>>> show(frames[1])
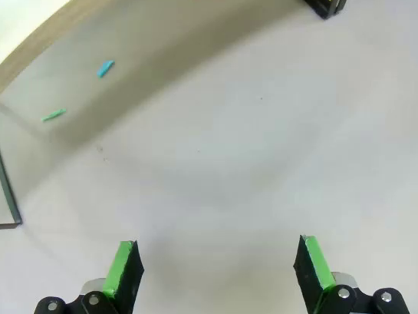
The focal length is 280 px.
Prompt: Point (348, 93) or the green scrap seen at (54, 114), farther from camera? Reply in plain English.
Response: It's the green scrap seen at (54, 114).

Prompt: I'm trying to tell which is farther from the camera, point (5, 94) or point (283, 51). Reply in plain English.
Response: point (5, 94)

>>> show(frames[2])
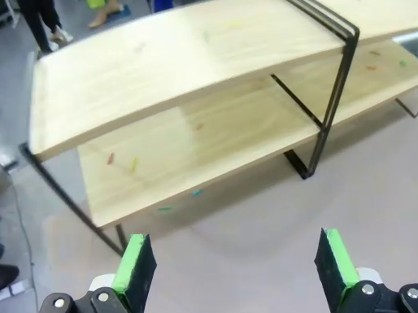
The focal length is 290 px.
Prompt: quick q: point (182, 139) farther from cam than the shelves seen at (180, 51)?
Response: yep

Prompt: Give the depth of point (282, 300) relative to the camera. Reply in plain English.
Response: 474 mm from the camera.

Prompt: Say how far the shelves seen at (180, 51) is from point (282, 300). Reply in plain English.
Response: My estimate is 439 mm.

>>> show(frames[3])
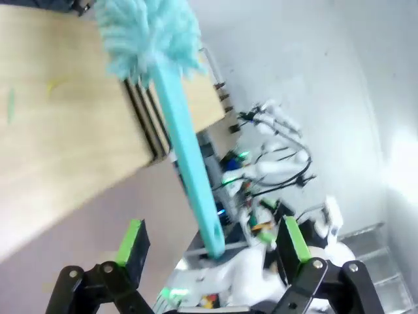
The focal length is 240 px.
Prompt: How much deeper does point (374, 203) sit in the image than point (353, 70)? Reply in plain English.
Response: Close to 551 mm.

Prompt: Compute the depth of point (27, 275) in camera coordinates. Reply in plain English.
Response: Roughly 330 mm.

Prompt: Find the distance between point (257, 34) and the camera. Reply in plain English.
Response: It's roughly 2746 mm from the lens.

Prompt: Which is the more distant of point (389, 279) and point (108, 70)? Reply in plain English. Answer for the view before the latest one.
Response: Point (389, 279) is further away.

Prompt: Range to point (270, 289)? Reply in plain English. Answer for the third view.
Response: 794 mm, roughly.

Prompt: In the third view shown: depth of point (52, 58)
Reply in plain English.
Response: Point (52, 58) sits about 174 mm away.

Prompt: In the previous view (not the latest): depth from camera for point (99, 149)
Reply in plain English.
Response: It's 499 mm away.

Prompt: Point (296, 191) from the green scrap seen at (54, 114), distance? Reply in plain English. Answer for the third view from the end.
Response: About 260 mm apart.

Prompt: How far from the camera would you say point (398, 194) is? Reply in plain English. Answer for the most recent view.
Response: About 2302 mm from the camera.

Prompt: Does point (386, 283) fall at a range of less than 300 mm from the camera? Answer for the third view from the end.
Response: yep

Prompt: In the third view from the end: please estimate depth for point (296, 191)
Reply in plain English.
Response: Around 227 mm.

